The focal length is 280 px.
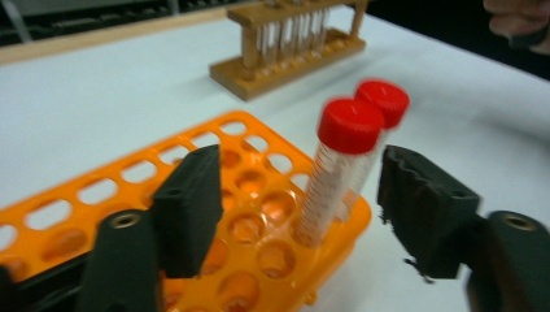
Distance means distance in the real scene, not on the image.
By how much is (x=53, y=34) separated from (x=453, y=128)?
7.027 feet

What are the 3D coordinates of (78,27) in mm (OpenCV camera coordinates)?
(-1242, -812, 1765)

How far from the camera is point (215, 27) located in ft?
1.45

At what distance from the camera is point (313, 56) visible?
1.214 feet

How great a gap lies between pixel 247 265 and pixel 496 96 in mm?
416

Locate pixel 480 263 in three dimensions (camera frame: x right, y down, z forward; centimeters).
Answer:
(4.7, 2.4, 6.3)

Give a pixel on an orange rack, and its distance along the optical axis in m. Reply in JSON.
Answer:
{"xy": [230, 177], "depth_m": 0.164}

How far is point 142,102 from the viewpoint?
288 mm

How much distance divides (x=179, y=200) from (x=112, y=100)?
267mm

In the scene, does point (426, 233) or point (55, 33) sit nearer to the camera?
point (426, 233)

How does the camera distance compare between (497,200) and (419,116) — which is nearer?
(497,200)

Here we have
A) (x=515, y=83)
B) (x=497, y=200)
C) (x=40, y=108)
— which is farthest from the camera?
(x=515, y=83)

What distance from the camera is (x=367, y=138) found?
0.09 meters

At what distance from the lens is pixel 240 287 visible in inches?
4.85

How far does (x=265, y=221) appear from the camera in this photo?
0.477 ft

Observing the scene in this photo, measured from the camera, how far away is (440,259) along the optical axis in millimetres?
71

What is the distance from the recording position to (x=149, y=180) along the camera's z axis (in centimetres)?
15.6

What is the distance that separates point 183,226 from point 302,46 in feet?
1.08
